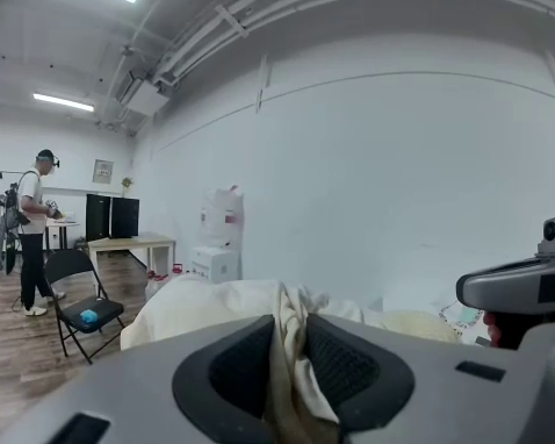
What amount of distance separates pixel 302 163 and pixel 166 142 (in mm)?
2483

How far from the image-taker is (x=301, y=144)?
118.8 cm

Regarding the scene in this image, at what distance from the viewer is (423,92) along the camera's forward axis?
2.446 ft

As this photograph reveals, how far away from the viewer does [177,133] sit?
2269mm

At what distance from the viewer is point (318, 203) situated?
1.107 meters

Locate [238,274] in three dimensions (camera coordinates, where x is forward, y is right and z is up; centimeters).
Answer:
(144.6, -33.5, -44.8)

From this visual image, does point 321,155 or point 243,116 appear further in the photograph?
point 243,116

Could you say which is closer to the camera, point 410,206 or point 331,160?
point 410,206

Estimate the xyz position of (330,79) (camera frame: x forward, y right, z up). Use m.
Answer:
(1.079, 0.374, 1.067)

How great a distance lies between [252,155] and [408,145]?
1135 mm

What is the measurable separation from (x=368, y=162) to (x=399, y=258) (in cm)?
59.0

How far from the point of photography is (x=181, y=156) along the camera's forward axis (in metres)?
2.111

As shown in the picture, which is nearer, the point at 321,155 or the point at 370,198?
the point at 370,198

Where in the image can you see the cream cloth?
(294,373)

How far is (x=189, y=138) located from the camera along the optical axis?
6.681ft

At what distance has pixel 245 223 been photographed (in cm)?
144.0

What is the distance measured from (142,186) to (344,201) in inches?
144.78

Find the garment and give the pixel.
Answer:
(209,301)

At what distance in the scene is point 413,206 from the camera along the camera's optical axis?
804 millimetres
